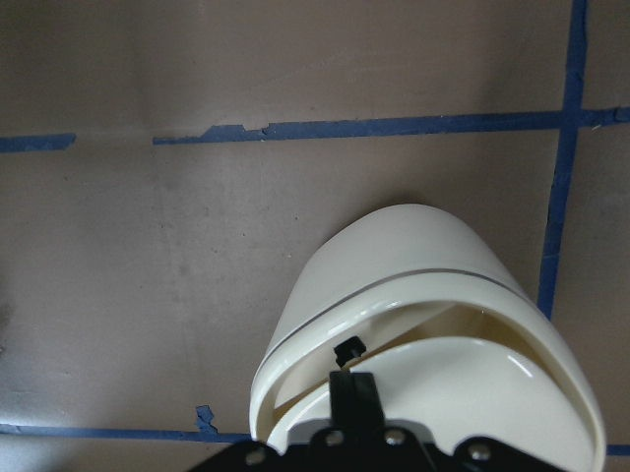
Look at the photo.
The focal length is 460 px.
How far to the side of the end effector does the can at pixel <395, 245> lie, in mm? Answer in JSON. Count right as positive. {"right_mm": 24}
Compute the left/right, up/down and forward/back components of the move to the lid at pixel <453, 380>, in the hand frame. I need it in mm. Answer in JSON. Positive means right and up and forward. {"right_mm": 38, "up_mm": 4, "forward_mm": 9}
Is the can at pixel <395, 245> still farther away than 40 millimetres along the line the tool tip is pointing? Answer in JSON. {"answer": true}
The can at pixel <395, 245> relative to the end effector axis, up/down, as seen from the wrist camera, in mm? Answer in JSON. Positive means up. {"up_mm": 48}
